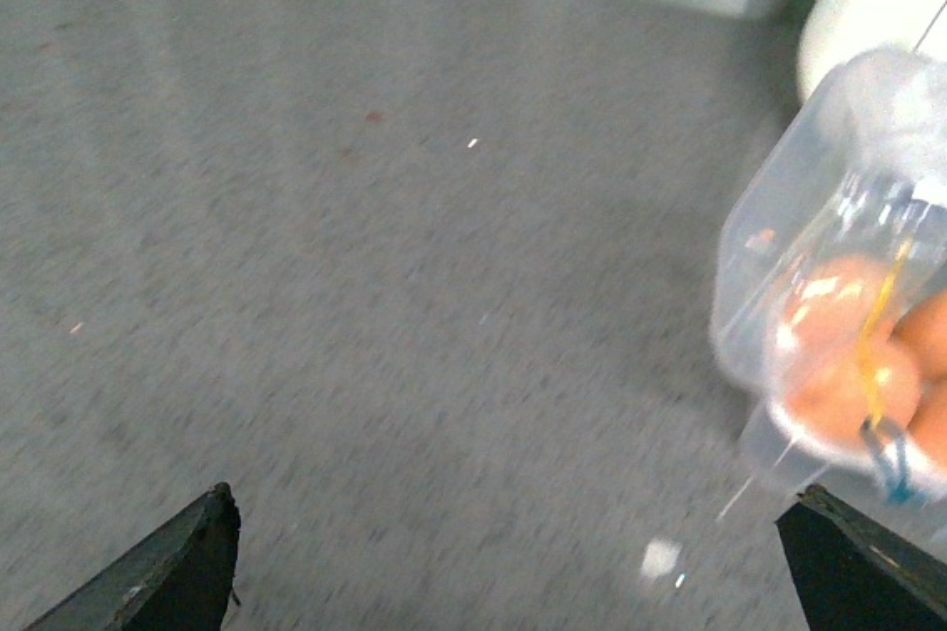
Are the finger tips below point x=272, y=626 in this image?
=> no
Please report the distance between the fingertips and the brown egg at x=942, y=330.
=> 24.7 cm
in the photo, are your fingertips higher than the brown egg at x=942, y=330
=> no
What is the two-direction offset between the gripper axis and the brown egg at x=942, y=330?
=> 18.6 cm to the right and 4.7 cm down
